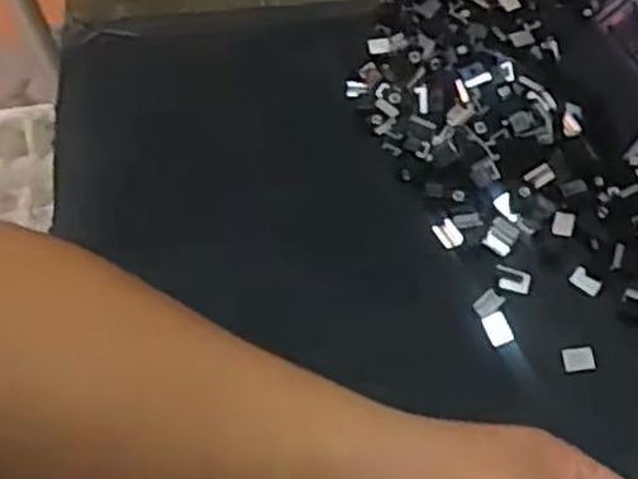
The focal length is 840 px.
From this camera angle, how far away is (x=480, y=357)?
45.8 centimetres

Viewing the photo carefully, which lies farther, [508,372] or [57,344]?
[508,372]

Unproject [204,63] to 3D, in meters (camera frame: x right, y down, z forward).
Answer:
(-0.077, -0.121, 0.587)

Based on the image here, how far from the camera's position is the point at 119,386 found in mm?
383

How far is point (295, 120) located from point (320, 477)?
26.7cm

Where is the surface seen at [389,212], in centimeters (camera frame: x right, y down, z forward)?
(4.3, -1.6, 51.5)

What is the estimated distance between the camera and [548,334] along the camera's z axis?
0.455 meters

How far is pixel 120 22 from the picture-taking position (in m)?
0.612

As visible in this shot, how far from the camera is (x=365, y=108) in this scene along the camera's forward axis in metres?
0.543

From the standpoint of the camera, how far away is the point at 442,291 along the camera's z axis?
486mm

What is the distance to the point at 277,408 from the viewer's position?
0.367 metres

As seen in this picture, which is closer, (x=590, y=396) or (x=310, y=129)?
(x=590, y=396)

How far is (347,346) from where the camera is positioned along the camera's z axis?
0.488 meters

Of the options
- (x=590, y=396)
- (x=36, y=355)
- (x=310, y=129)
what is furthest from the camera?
(x=310, y=129)

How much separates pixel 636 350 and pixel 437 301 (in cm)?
11.3

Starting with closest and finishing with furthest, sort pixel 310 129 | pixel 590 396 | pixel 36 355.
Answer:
pixel 36 355 < pixel 590 396 < pixel 310 129

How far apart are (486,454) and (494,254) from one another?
0.171 m

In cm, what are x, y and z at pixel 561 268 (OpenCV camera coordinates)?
(13.9, 1.7, 47.4)

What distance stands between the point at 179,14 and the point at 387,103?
0.183 m

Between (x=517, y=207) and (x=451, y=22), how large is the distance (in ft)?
0.509

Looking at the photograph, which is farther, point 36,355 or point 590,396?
point 590,396

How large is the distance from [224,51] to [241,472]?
12.63 inches

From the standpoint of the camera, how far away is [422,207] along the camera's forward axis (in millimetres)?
507
